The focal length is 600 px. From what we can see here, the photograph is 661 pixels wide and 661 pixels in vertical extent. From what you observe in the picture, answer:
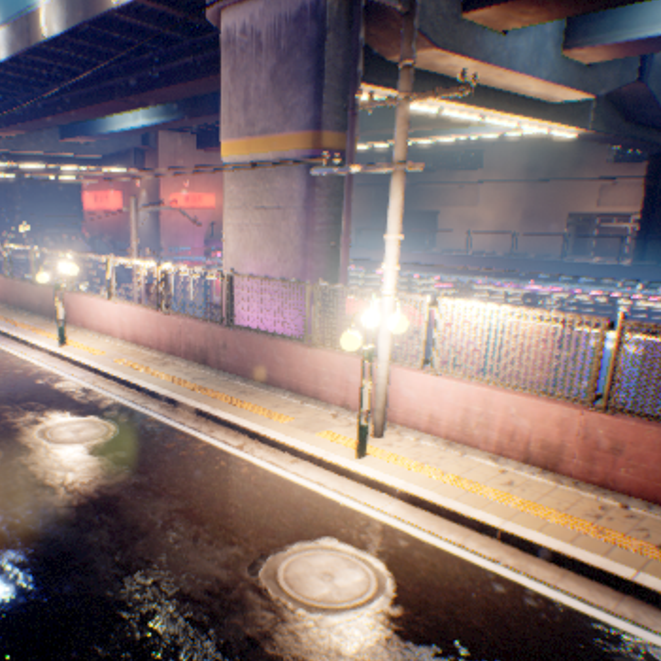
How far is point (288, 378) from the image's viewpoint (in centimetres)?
1210

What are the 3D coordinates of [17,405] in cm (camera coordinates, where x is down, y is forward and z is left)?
(147, 1109, 622)

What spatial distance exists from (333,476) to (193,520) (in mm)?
2343

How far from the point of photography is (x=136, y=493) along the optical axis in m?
7.82

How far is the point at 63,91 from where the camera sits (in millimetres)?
27815

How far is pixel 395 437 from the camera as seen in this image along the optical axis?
396 inches

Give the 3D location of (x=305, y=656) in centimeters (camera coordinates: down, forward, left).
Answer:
(287, 510, 23)

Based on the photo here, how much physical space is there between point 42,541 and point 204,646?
2.68m

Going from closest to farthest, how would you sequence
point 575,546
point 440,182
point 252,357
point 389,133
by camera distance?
point 575,546 < point 252,357 < point 389,133 < point 440,182

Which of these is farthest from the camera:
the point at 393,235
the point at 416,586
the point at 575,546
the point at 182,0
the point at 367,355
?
the point at 182,0

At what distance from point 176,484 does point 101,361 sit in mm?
6768

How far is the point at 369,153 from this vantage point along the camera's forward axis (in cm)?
6364

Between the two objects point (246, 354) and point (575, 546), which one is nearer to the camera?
point (575, 546)

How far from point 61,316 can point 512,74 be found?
1358cm

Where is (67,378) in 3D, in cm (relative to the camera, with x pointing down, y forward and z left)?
(111, 1308, 607)

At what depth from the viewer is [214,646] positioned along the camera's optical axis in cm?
508

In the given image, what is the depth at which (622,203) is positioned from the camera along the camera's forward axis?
1980 inches

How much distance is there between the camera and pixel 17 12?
2251cm

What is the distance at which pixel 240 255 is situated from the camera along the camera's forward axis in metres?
15.0

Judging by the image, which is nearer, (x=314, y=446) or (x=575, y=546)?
(x=575, y=546)

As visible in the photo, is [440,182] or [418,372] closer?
[418,372]

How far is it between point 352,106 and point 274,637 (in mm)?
11081

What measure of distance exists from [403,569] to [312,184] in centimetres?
901
